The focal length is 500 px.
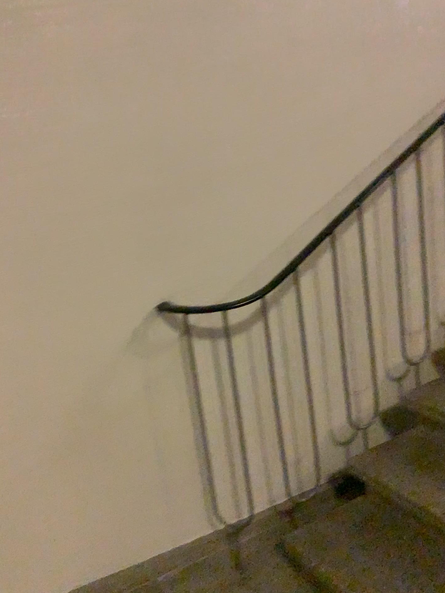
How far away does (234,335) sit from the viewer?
1.91m

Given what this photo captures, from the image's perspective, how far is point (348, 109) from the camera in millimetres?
1962

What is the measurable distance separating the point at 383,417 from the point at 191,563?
41.3 inches

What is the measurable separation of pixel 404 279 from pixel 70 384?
145cm

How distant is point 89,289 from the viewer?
1655 millimetres

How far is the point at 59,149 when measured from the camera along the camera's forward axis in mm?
1550

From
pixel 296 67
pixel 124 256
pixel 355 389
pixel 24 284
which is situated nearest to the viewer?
pixel 24 284

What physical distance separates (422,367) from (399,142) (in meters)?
1.04

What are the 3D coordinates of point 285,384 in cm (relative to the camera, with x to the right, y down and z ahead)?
(26, 36, 204)

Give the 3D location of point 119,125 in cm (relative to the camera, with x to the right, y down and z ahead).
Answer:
(-34, -56, 162)

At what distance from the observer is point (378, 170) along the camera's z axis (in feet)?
6.80

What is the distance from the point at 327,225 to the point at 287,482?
105 centimetres

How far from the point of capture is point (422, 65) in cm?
209

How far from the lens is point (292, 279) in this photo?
6.48 feet

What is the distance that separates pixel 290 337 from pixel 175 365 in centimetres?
49

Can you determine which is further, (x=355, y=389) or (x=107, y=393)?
(x=355, y=389)

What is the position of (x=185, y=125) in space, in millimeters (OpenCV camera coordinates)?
(-130, -590, 1706)

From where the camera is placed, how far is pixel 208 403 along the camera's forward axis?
1907 millimetres

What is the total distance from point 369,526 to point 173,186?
1363 millimetres

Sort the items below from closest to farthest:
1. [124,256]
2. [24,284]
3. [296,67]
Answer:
[24,284]
[124,256]
[296,67]

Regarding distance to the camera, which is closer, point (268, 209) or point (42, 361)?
point (42, 361)

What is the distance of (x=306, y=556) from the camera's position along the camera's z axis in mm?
1682

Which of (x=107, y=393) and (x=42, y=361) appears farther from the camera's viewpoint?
(x=107, y=393)
